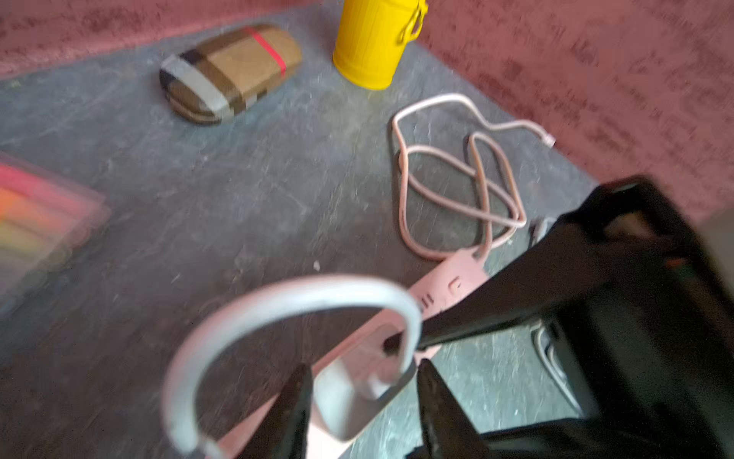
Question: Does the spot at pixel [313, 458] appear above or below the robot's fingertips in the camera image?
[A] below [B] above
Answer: A

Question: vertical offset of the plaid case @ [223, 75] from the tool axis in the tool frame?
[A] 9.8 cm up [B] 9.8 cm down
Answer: A

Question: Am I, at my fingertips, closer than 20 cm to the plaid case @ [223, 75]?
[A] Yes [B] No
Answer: B

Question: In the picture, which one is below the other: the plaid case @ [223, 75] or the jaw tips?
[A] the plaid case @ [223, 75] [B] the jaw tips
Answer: B

